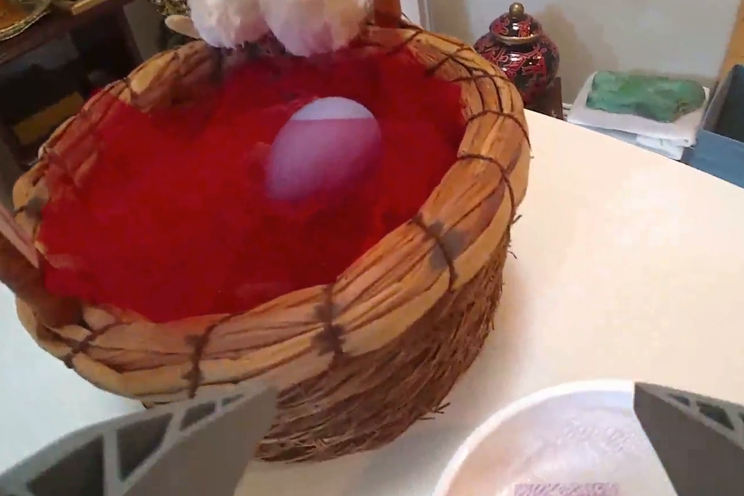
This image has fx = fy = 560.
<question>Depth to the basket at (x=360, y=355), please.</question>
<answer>The camera is 18.0 cm from the basket at (x=360, y=355).</answer>
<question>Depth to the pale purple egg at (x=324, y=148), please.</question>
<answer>The camera is 20.7 cm from the pale purple egg at (x=324, y=148).</answer>
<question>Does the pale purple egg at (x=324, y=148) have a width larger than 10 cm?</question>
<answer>Nope</answer>
